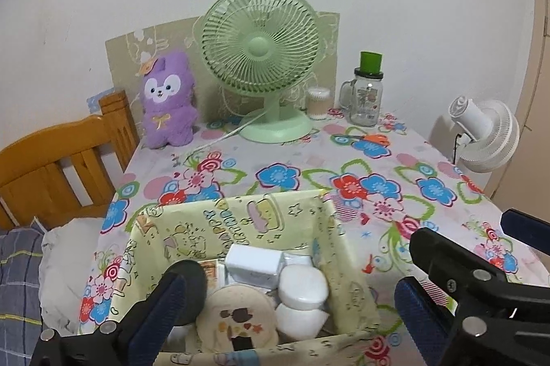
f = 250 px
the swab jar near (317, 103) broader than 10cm No
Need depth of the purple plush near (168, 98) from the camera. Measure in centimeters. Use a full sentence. The purple plush near (168, 98) lies at roughly 46.7cm from the camera.
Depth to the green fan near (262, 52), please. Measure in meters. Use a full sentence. The distance from the camera to the green fan near (262, 52) is 0.358m.
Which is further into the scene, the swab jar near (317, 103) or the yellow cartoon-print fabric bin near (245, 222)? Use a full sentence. Ranking the swab jar near (317, 103) and the yellow cartoon-print fabric bin near (245, 222) by depth, the farther comes out as the swab jar.
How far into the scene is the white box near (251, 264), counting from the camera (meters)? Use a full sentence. The distance from the camera to the white box near (251, 264) is 0.238m.
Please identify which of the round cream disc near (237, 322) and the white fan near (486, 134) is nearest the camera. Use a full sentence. Comparing the round cream disc near (237, 322) with the white fan near (486, 134), the nearer to the camera is the round cream disc.
